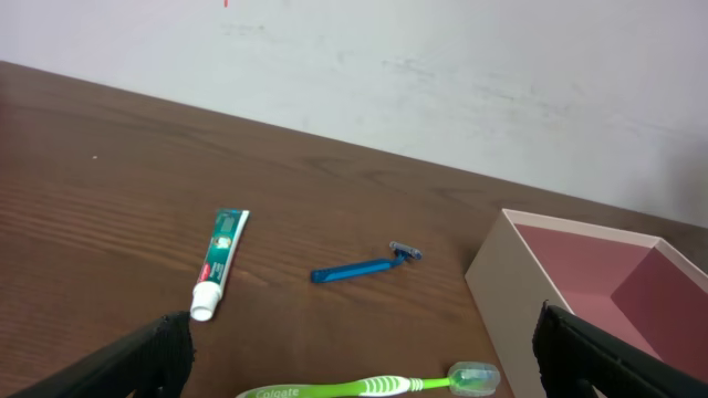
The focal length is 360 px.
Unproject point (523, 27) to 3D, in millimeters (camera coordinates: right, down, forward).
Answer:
(241, -250, 514)

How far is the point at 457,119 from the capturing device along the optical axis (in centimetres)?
59.3

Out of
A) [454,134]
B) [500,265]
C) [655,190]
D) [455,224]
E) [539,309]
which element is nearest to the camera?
[539,309]

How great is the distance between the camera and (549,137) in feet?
1.99

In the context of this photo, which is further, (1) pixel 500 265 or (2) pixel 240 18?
(2) pixel 240 18

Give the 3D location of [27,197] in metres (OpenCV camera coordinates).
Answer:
(-0.307, -0.003, 0.331)

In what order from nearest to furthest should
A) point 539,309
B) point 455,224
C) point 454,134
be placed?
1. point 539,309
2. point 455,224
3. point 454,134

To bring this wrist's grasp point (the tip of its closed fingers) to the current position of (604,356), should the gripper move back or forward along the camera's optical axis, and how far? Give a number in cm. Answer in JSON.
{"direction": "back", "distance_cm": 2.5}

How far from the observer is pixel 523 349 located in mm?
271

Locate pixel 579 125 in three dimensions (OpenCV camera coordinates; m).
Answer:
(0.371, -0.125, 0.594)

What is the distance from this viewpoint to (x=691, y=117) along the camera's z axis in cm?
58.1

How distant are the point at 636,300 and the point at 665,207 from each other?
1.413ft

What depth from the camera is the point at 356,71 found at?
0.55 metres

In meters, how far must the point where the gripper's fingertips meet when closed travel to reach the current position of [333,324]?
0.21

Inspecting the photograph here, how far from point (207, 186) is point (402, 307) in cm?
25.7

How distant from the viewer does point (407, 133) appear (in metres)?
0.61

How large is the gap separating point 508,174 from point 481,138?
92mm

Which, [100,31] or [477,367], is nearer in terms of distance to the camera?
[477,367]

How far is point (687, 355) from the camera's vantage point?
31.9cm

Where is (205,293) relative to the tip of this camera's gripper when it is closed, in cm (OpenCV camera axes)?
(-11.2, 3.6, 17.2)

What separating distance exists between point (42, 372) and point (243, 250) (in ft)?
0.53

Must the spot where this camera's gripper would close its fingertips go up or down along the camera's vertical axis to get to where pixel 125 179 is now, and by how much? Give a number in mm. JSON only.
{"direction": "up", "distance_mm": 56}

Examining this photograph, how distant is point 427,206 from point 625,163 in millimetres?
405

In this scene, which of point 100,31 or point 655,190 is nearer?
point 100,31

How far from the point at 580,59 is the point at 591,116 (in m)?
0.10

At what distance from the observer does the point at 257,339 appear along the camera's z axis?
269 millimetres

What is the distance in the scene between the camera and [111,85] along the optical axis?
1.881 feet
